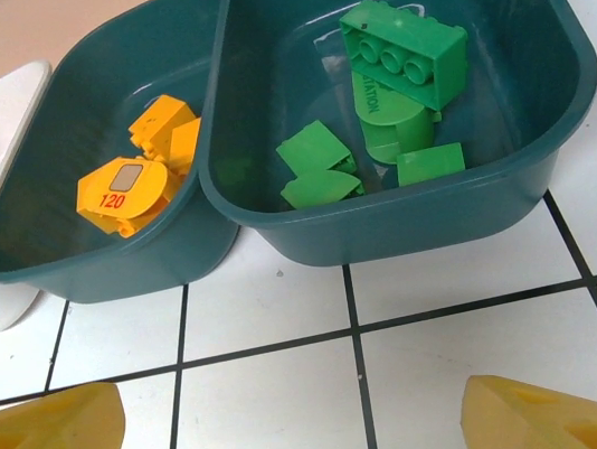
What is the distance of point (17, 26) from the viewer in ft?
1.578

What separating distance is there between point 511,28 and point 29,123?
1.046 ft

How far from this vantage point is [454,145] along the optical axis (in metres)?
0.222

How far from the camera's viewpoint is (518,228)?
0.680 ft

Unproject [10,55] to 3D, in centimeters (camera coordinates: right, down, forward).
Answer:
(-33.7, -19.8, 50.6)

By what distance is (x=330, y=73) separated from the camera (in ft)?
1.029

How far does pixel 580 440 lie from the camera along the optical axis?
6.9 centimetres

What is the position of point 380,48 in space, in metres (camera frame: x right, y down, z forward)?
(0.041, -0.088, 0.226)

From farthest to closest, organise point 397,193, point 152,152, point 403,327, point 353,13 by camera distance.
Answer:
point 152,152, point 353,13, point 403,327, point 397,193

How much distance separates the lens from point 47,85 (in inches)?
13.47

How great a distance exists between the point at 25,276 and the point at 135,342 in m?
0.071

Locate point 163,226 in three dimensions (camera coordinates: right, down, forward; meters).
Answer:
(-0.063, 0.001, 0.205)

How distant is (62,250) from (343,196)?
0.706 feet

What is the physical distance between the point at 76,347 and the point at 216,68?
7.60 inches

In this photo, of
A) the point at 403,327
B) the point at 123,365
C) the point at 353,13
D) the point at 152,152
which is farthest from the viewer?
the point at 152,152

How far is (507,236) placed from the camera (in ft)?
0.680

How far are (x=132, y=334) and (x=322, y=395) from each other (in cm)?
12.8

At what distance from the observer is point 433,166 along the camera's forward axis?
220 mm

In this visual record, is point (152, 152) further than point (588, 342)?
Yes

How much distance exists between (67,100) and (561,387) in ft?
1.245

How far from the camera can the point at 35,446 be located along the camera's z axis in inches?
2.45

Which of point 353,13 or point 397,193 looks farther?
point 353,13

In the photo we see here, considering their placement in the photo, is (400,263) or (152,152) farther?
(152,152)
